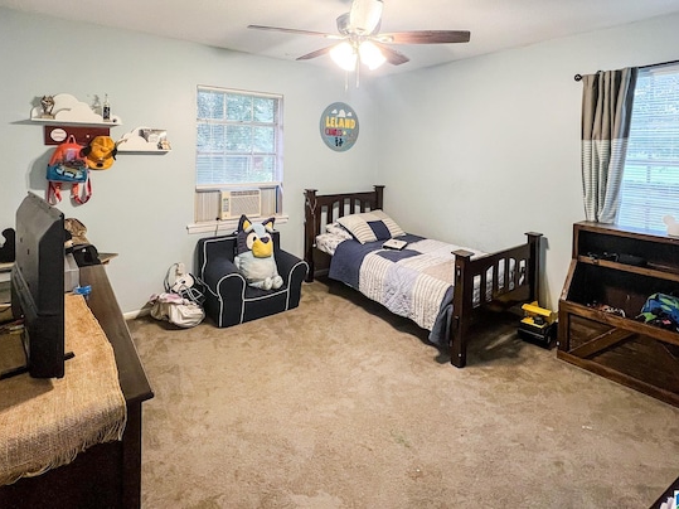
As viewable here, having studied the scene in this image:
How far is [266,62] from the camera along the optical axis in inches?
165

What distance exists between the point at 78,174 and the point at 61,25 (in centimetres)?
107

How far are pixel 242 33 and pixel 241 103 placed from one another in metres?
0.83

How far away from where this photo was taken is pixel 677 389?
8.82 feet

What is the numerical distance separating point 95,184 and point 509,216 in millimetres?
3556

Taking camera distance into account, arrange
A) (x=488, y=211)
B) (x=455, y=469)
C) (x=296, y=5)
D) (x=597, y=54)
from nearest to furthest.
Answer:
(x=455, y=469) → (x=296, y=5) → (x=597, y=54) → (x=488, y=211)

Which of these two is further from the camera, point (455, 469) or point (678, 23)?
point (678, 23)

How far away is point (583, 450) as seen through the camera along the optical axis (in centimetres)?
226

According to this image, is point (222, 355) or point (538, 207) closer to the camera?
point (222, 355)

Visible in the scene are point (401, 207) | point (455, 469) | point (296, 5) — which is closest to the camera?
point (455, 469)

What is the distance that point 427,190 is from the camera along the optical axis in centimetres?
478

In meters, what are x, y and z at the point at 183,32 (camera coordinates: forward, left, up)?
(3.39, 1.23, 1.75)

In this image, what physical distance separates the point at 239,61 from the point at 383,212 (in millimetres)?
2260

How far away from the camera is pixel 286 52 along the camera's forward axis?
400cm

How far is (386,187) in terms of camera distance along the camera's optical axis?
5.23 m

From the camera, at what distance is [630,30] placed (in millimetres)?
3170

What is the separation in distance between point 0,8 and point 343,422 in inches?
138

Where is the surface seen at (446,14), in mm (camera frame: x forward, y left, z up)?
(2908, -698, 1573)

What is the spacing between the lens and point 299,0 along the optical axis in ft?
8.76

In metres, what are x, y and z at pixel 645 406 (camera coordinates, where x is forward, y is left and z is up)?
(2.68, -1.80, -0.90)

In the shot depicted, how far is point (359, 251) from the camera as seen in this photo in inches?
165

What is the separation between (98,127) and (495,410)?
11.3 feet

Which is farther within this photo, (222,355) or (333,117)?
(333,117)
